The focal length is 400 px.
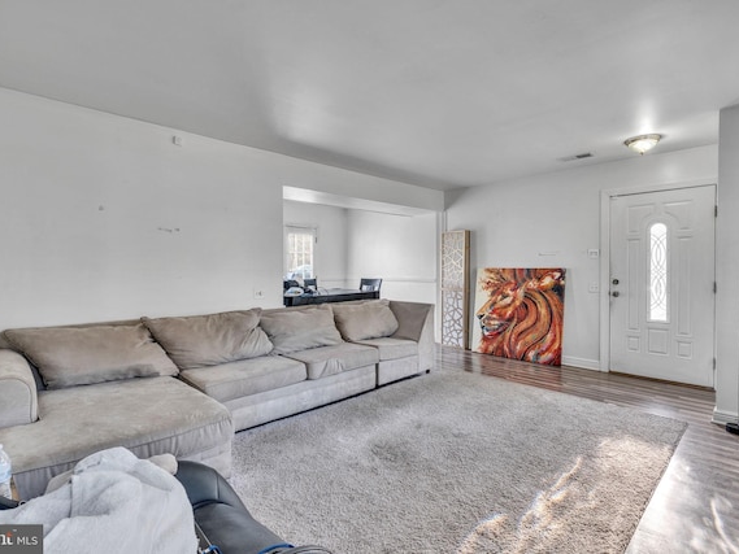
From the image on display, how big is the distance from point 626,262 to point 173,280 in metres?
4.82

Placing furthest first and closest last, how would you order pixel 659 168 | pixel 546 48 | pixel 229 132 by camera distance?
pixel 659 168, pixel 229 132, pixel 546 48

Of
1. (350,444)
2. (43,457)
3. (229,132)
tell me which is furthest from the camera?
(229,132)

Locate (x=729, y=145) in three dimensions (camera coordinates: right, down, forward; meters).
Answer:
(2.78, -1.01, 3.11)

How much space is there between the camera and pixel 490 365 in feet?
16.5

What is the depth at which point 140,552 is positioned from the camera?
824 mm

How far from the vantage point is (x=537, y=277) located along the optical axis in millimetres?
5289

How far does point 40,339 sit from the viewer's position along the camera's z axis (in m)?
2.60

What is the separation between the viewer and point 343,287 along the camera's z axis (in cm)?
857

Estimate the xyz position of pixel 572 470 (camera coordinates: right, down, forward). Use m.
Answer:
(1.22, 1.17, 2.42)

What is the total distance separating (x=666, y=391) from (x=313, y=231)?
6.14m

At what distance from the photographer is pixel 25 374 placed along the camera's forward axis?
216 centimetres

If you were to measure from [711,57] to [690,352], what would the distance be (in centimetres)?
310

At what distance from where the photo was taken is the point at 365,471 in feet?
7.93

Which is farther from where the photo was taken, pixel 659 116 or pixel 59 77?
pixel 659 116

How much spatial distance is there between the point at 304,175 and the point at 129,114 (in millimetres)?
1776

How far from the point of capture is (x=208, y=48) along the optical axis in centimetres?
224

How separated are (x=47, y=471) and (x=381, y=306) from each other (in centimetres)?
343

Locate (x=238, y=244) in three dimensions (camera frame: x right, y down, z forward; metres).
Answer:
(-1.30, -0.32, 3.99)

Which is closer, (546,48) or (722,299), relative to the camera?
(546,48)

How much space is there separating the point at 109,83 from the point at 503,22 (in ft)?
8.17

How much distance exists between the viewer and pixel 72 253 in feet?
9.93

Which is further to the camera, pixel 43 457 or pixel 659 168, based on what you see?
pixel 659 168
